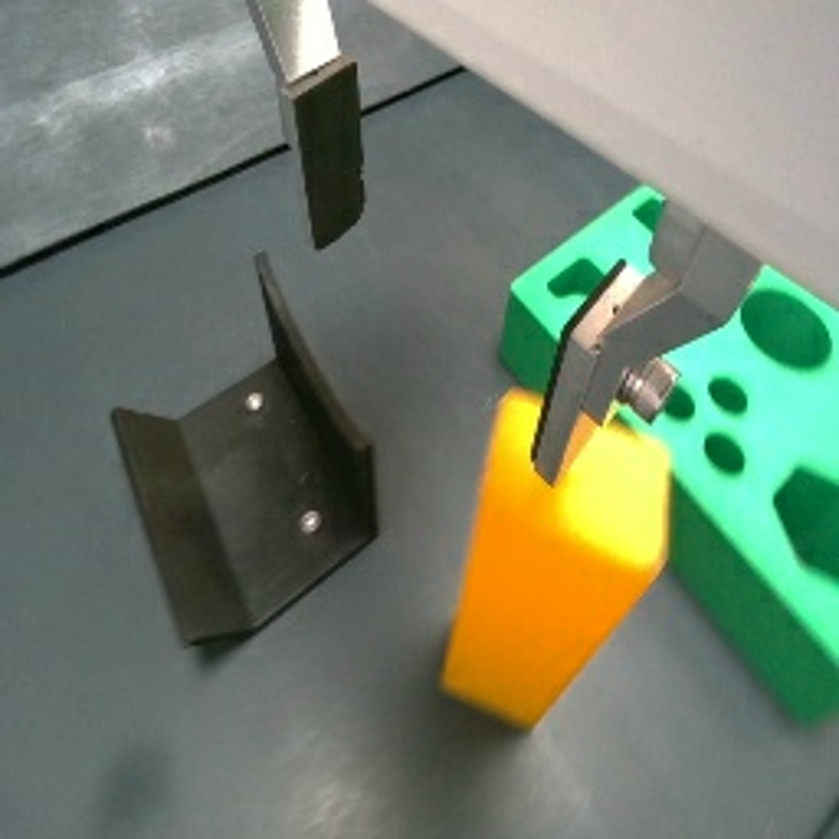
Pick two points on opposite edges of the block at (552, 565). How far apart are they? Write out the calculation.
Physical size ≈ 5.1 cm
Edges: (471, 548), (648, 585)
Apparent size = sqrt((648 - 471)^2 + (585 - 548)^2) = 181 px
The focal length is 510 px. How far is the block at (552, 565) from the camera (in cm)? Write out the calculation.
Depth = focal length * physical size / apparent size = 510 * 5.1 / 181 = 14.4 cm
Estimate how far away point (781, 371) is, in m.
0.292
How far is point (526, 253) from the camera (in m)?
0.404
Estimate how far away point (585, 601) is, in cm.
15.3
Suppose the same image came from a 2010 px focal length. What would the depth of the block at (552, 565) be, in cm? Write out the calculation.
Depth = focal length * physical size / apparent size = 2010 * 5.1 / 181 = 56.6 cm
